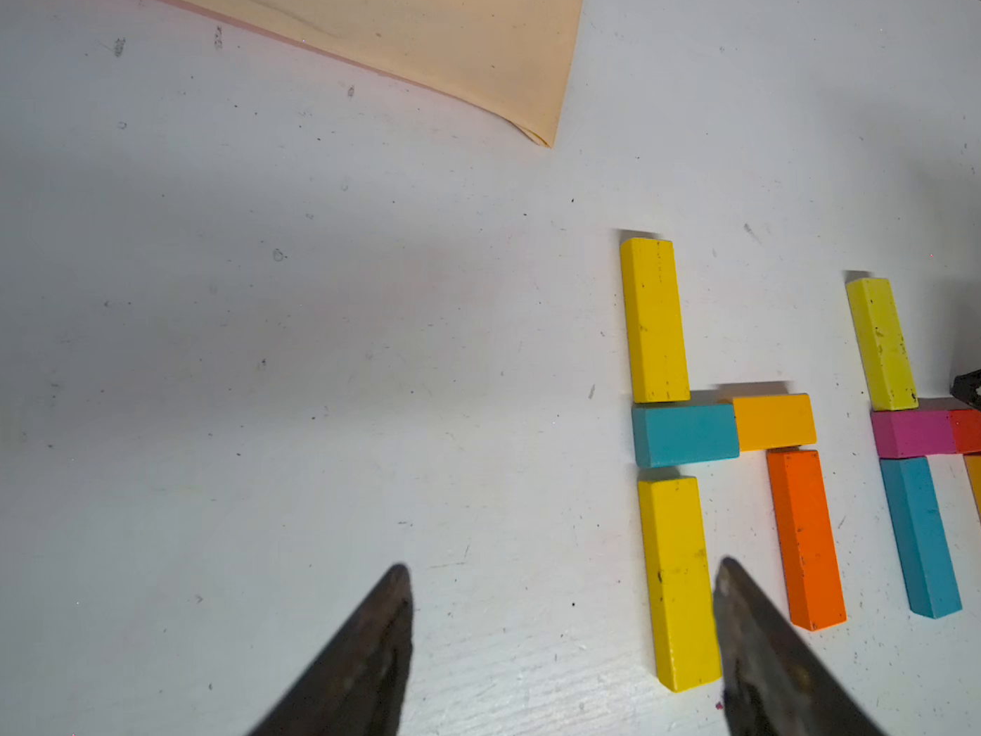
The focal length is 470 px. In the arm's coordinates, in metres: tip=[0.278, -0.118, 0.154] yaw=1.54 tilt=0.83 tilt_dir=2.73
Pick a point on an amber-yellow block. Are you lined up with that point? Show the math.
Amber-yellow block: pixel (671, 510)
Where the gripper would land if lowered vertically: (445, 515)
Error right in the image ~ 0.114 m
Error up in the image ~ 0.000 m
Image right, in the arm's axes = (cos(yaw), sin(yaw)) = (cos(1.54), sin(1.54)) = (0.031, 1.000)
Image up, in the arm's axes = (-sin(yaw), cos(yaw)) = (-1.000, 0.031)
Move = error right * image right + error up * image up = 0.114 * (0.031, 1.000) + 0.000 * (-1.000, 0.031) = (0.004, 0.114) m
New position = tip + move = (0.278, -0.118) + (0.004, 0.114) = (0.282, -0.004) m
Distance to move = sqrt(0.004**2 + 0.114**2) = 0.114 m
Lined up (within 0.02 m)? 0.114 >= 0.02, so no
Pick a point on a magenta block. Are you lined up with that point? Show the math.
Magenta block: pixel (911, 431)
Where the gripper would land if lowered vertically: (445, 515)
Error right in the image ~ 0.309 m
Error up in the image ~ 0.041 m
Image right, in the arm's axes = (cos(yaw), sin(yaw)) = (cos(1.54), sin(1.54)) = (0.031, 1.000)
Image up, in the arm's axes = (-sin(yaw), cos(yaw)) = (-1.000, 0.031)
Move = error right * image right + error up * image up = 0.309 * (0.031, 1.000) + 0.041 * (-1.000, 0.031) = (-0.031, 0.310) m
New position = tip + move = (0.278, -0.118) + (-0.031, 0.310) = (0.247, 0.192) m
Distance to move = sqrt((-0.031)**2 + 0.310**2) = 0.312 m
Lined up (within 0.02 m)? 0.312 >= 0.02, so no
